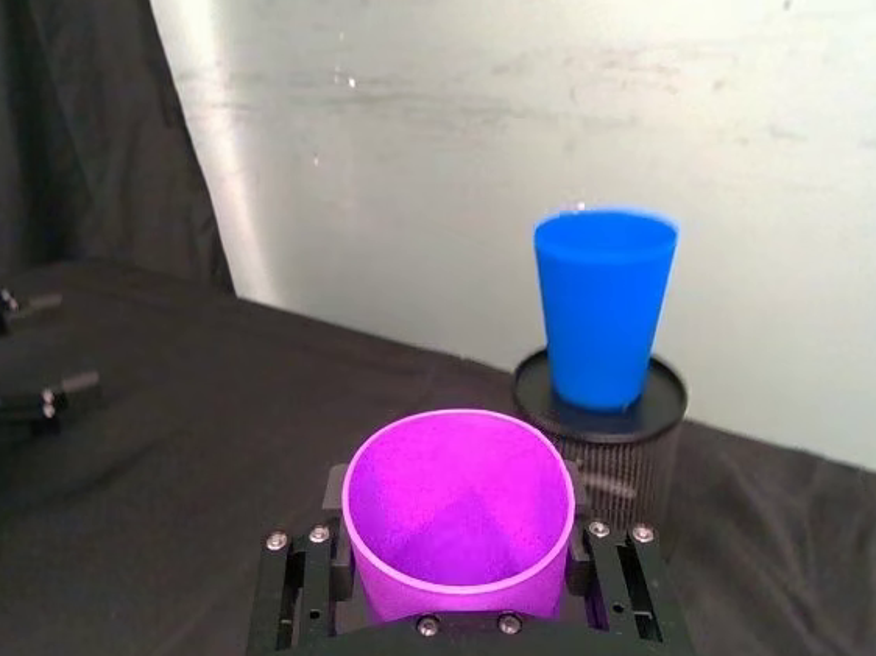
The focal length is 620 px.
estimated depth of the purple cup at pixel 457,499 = 16 centimeters
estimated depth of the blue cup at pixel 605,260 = 25 centimeters
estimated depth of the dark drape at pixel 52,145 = 81 centimeters
